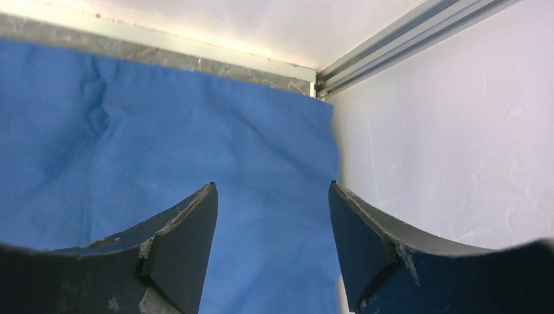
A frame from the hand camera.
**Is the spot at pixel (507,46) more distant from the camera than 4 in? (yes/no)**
yes

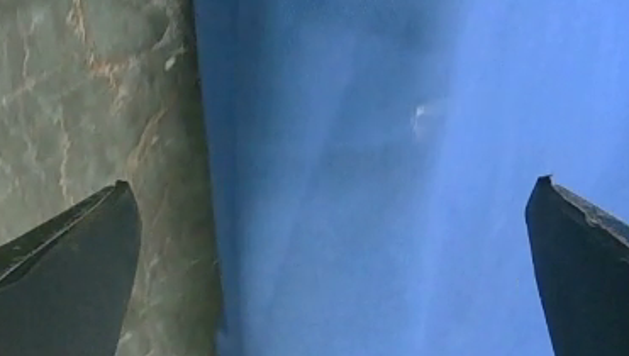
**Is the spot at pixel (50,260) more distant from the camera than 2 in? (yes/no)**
yes

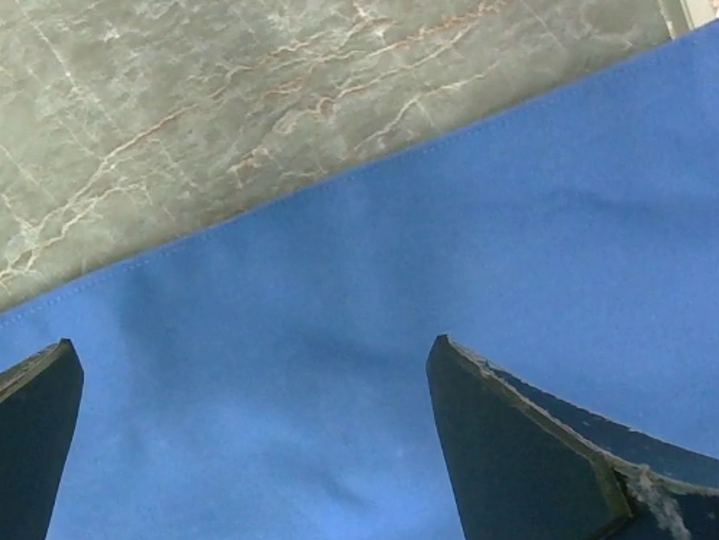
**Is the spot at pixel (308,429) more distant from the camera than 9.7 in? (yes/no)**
no

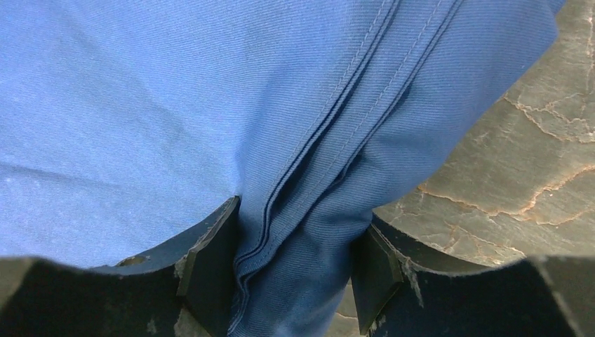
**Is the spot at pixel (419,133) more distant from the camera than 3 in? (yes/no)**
yes

